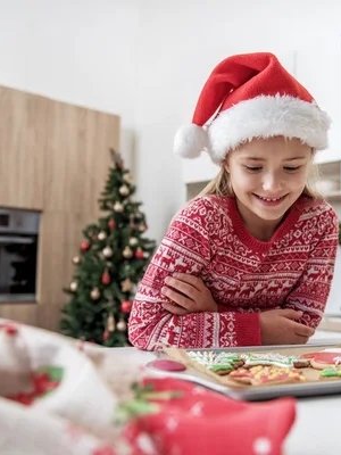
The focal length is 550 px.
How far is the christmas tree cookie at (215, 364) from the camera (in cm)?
79.7
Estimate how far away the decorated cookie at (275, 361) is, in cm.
83.3
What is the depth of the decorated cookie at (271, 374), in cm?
70.0
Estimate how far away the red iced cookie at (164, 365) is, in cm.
77.2
